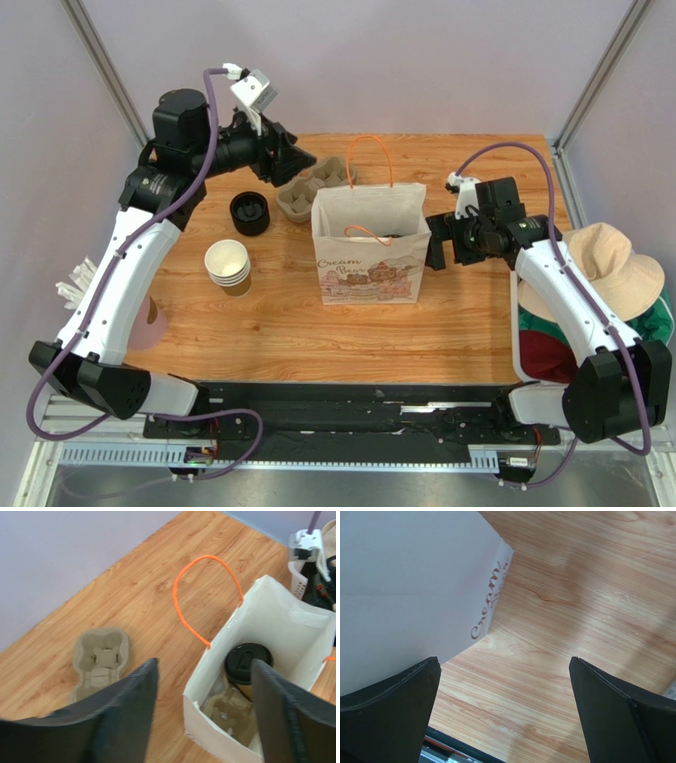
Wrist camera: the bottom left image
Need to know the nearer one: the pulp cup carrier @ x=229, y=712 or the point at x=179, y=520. The pulp cup carrier @ x=229, y=712.
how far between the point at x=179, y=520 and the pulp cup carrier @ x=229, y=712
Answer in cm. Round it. Around 62 centimetres.
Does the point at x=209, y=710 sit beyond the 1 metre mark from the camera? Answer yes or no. No.
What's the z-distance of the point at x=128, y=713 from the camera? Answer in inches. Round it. Around 4 inches.
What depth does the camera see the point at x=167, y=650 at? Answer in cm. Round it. Around 60 centimetres.
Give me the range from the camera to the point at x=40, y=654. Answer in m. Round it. Around 0.61 metres.
